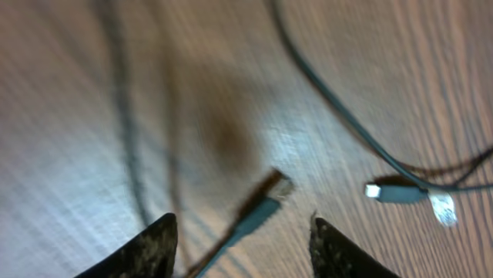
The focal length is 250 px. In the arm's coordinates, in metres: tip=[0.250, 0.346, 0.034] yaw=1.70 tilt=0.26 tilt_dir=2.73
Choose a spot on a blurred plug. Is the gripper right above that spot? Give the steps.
Blurred plug: pixel (258, 212)
Spot straight below the gripper: (235, 182)
Error right in the image ~ 0.012 m
Error up in the image ~ -0.017 m
Image right, in the arm's axes = (cos(yaw), sin(yaw)) = (cos(1.70), sin(1.70)) = (-0.129, 0.992)
Image up, in the arm's axes = (-sin(yaw), cos(yaw)) = (-0.992, -0.129)
Move = error right * image right + error up * image up = 0.012 * (-0.129, 0.992) + (-0.017) * (-0.992, -0.129) = (0.015, 0.014) m
New position = tip + move = (0.250, 0.346) + (0.015, 0.014) = (0.265, 0.360) m
Length of the move = sqrt(0.015**2 + 0.014**2) = 0.021 m
Lined up (within 0.02 m)? 0.021 >= 0.02, so no
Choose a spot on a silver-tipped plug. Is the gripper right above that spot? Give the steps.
Silver-tipped plug: pixel (400, 192)
Spot straight below the gripper: (235, 182)
Error right in the image ~ 0.098 m
Error up in the image ~ -0.009 m
Image right, in the arm's axes = (cos(yaw), sin(yaw)) = (cos(1.70), sin(1.70)) = (-0.129, 0.992)
Image up, in the arm's axes = (-sin(yaw), cos(yaw)) = (-0.992, -0.129)
Move = error right * image right + error up * image up = 0.098 * (-0.129, 0.992) + (-0.009) * (-0.992, -0.129) = (-0.004, 0.098) m
New position = tip + move = (0.250, 0.346) + (-0.004, 0.098) = (0.246, 0.444) m
Length of the move = sqrt((-0.004)**2 + 0.098**2) = 0.098 m
Lined up (within 0.02 m)? 0.098 >= 0.02, so no
